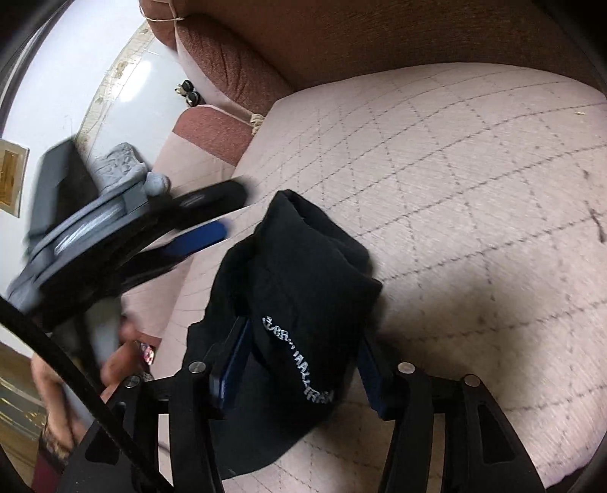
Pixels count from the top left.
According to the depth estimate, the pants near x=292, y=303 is 13.5 cm from the camera.
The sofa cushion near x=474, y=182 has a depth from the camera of 9.5 cm.
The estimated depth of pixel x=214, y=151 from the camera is 49.1 cm.
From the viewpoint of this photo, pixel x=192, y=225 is 12.1 cm away.
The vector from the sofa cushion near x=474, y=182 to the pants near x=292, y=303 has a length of 12.6 cm.
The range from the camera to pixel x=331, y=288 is 11.9 cm.
